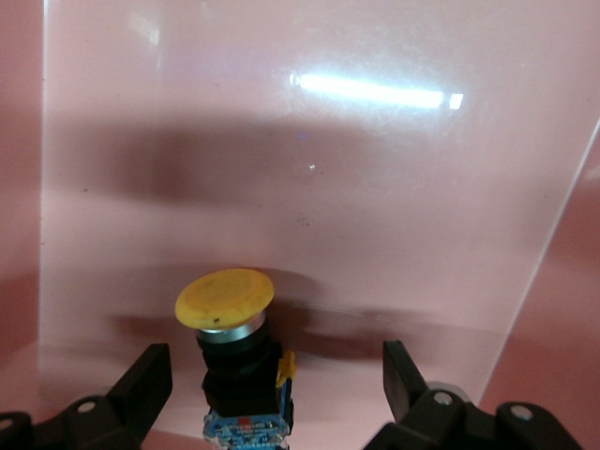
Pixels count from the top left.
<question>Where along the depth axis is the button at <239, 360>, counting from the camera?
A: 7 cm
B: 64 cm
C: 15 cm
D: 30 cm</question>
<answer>C: 15 cm</answer>
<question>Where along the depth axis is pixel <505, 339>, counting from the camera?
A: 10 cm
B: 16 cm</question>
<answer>B: 16 cm</answer>
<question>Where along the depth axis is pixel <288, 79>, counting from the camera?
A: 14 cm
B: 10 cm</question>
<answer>A: 14 cm</answer>
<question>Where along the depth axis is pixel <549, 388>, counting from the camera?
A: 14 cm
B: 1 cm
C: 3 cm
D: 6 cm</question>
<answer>A: 14 cm</answer>
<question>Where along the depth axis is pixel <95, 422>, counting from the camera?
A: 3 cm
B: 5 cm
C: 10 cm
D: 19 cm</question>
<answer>C: 10 cm</answer>
